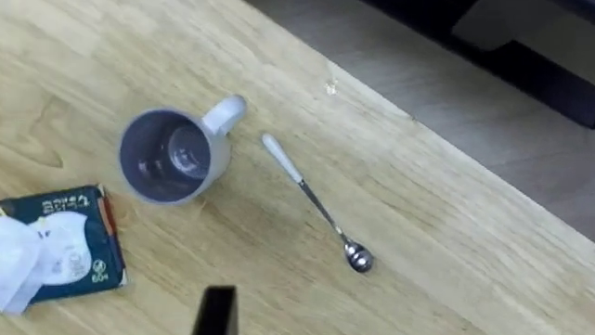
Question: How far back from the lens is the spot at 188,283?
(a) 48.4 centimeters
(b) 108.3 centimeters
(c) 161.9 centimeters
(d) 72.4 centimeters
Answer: d

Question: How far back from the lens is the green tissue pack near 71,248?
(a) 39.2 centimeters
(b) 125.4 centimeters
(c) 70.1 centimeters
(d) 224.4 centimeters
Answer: c

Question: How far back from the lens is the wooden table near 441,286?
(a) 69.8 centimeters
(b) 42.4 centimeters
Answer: a

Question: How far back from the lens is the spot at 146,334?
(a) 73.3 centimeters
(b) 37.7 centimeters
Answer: a

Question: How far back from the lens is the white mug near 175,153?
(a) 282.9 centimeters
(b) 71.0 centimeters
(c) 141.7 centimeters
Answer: b

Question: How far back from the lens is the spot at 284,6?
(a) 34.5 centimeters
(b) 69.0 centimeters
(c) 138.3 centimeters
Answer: c

